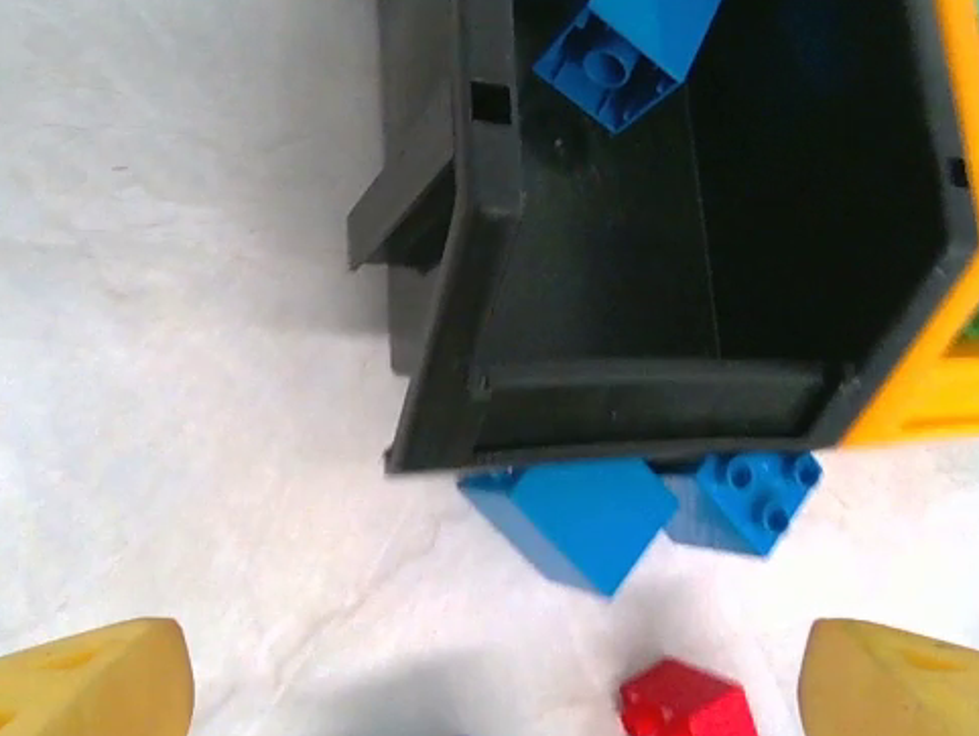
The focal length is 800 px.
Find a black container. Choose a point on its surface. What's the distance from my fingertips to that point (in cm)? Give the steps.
Where the fingertips would meet: pixel (496, 664), depth ≈ 9.3 cm
Black container: pixel (701, 279), depth ≈ 23.5 cm
Forward = object depth − fingertip depth = 23.5 − 9.3 = 14.2 cm
Right of the fingertips ≈ 6.1 cm
Down from the fingertips ≈ -6.0 cm
Distance = √(forward² + right² + down²) = √(14.2² + 6.1² + (-6.0)²) = 16.6 cm
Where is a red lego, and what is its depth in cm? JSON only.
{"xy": [689, 720], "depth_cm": 20.0}
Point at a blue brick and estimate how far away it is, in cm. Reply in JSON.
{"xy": [630, 45], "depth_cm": 20.5}
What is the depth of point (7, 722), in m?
0.067
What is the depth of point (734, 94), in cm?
22.7
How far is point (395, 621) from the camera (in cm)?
20.2
